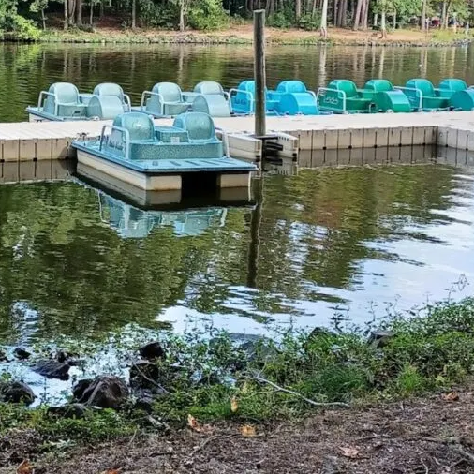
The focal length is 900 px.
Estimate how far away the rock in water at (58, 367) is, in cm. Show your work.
Edge pixels: (33, 364), (77, 364)
Real size ≈ 31.1 cm
Size in the image = 77 − 33 = 44 px
Distance from the camera = focal length × real size / size in the image = 900 × 31.1 / 44 = 636.1 cm
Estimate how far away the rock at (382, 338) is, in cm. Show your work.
Edge pixels: (367, 337), (393, 337)
Real size ≈ 18.8 cm
Size in the image = 393 − 367 = 26 px
Distance from the camera = focal length × real size / size in the image = 900 × 18.8 / 26 = 650.8 cm
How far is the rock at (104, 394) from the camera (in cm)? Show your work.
Edge pixels: (72, 389), (129, 394)
Real size ≈ 34.5 cm
Size in the image = √((129 − 72)² + (394 − 389)²) = 57 px
Distance from the camera = focal length × real size / size in the image = 900 × 34.5 / 57 = 544.7 cm
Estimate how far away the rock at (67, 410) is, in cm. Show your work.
Edge pixels: (47, 408), (87, 412)
Real size ≈ 23.2 cm
Size in the image = √((87 − 47)² + (412 − 408)²) = 40 px
Distance from the camera = focal length × real size / size in the image = 900 × 23.2 / 40 = 522.0 cm
